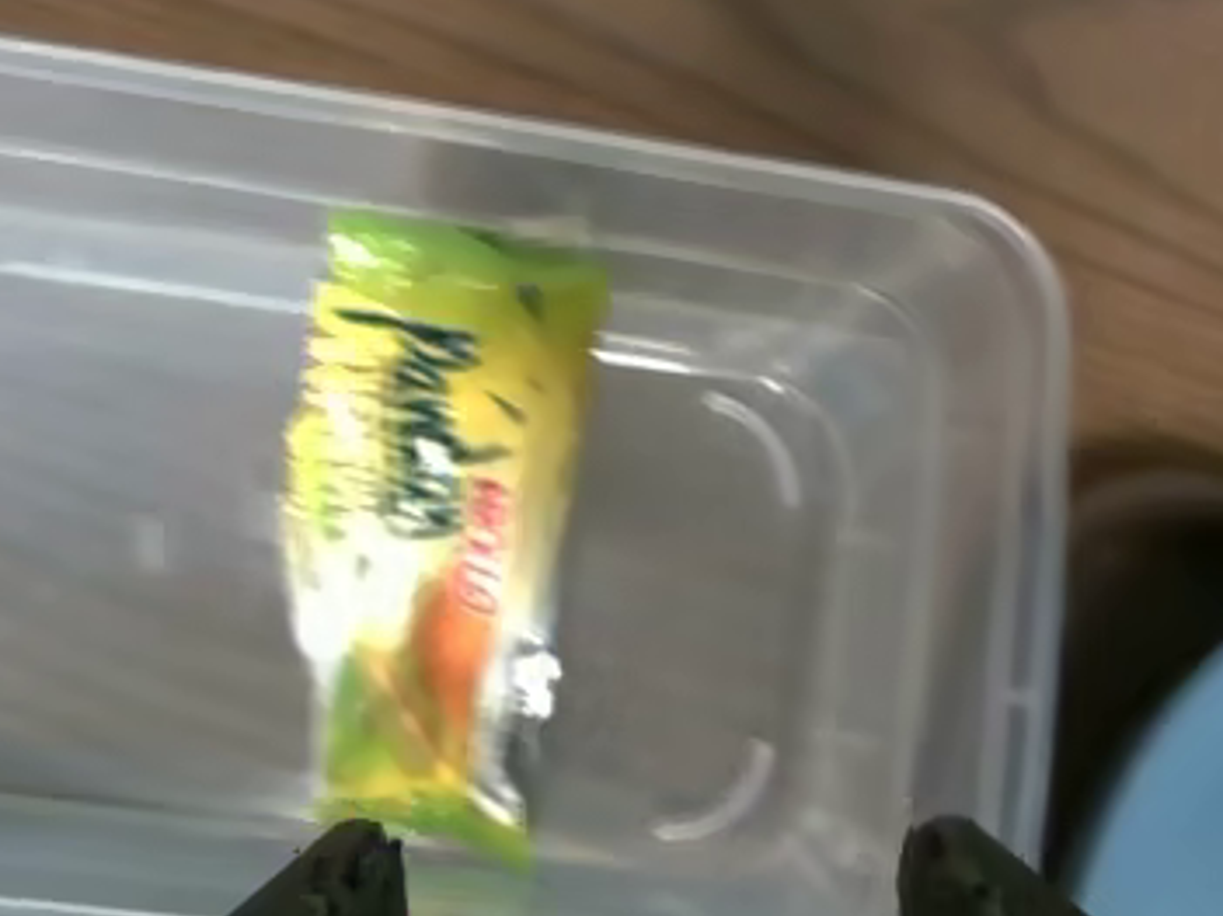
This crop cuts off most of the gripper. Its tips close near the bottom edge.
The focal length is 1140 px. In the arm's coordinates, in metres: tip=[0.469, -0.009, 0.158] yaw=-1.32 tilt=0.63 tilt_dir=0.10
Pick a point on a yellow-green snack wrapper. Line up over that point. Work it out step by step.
Yellow-green snack wrapper: pixel (433, 531)
Going straight down, the gripper lands at: (553, 746)
Error right in the image ≈ -0.025 m
Error up in the image ≈ 0.040 m
Image right, in the arm's axes = (cos(yaw), sin(yaw)) = (cos(-1.32), sin(-1.32)) = (0.248, -0.969)
Image up, in the arm's axes = (-sin(yaw), cos(yaw)) = (0.969, 0.248)
Move = error right × image right + error up × image up = -0.025 × (0.248, -0.969) + 0.040 × (0.969, 0.248) = (0.033, 0.034) m
Goal = tip + move = (0.469, -0.009) + (0.033, 0.034) = (0.502, 0.025) m
Length of the move = √(0.033² + 0.034²) = 0.047 m
Lined up already (within 0.02 m)? 0.047 ≥ 0.02, so no
